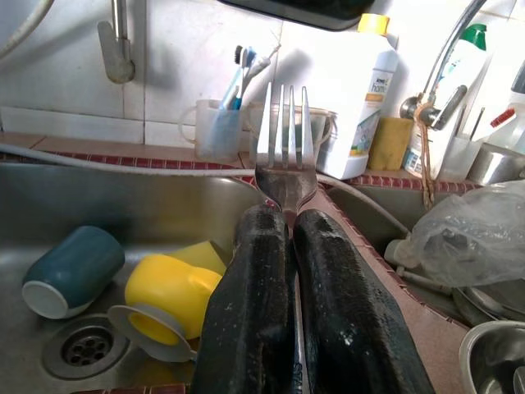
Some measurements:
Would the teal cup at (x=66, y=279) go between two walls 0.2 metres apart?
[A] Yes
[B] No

A

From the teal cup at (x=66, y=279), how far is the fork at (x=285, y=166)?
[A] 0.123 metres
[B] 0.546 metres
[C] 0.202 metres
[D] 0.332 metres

D

